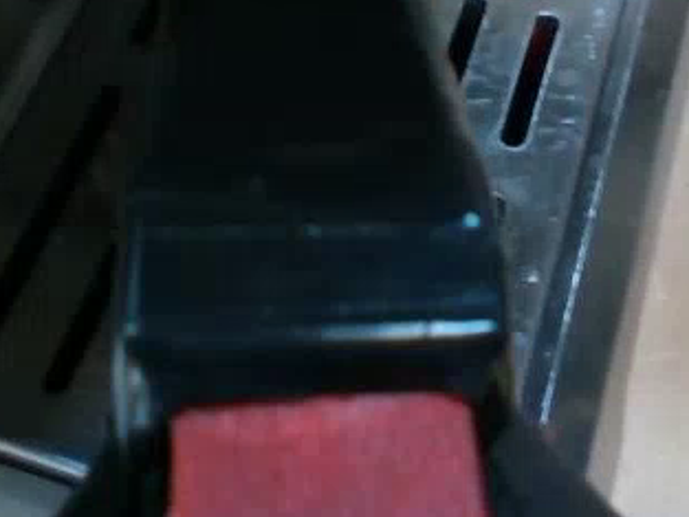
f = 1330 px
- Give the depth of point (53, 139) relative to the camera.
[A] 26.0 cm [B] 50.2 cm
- A
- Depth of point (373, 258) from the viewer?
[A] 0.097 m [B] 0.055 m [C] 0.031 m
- A
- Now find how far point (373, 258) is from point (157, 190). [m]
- 0.017 m
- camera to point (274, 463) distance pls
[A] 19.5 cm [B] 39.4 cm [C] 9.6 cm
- C
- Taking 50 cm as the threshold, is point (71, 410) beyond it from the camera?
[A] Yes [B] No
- B
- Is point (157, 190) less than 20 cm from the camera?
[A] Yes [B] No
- A
